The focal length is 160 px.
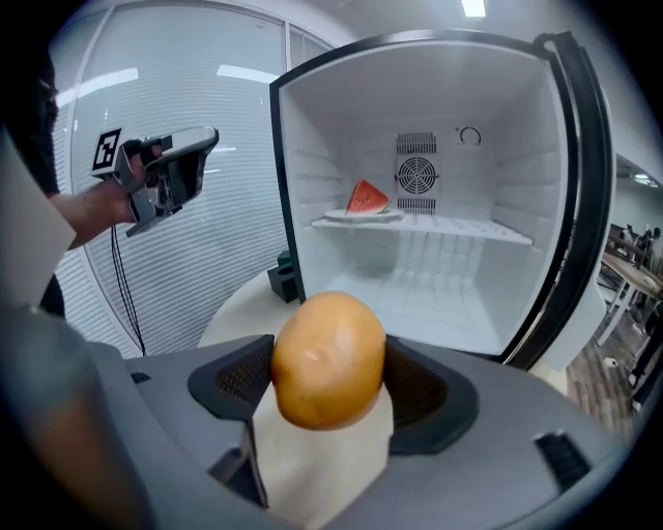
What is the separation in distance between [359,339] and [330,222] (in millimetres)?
230

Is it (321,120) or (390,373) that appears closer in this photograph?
(390,373)

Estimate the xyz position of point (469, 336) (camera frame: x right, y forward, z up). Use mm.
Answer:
(245, 209, -129)

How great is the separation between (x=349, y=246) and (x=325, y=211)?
0.142m

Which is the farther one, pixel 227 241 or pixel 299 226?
pixel 227 241

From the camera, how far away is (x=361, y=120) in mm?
294

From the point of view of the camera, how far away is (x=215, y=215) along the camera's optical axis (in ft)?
2.015

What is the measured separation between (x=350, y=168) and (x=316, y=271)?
0.278 metres

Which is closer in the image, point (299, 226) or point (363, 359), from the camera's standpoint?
point (363, 359)

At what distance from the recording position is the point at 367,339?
0.244 feet

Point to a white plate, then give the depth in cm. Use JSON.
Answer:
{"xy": [363, 216], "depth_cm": 23.2}

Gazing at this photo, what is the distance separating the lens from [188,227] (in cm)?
53.2

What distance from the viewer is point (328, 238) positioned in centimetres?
34.5

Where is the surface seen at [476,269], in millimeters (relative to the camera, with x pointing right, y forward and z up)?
(365, 313, -14)

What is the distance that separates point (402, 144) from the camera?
0.287m

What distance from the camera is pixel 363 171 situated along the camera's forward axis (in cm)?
35.7

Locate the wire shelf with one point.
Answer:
[466, 231]

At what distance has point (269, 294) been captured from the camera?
50.1 centimetres

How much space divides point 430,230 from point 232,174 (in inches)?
32.94
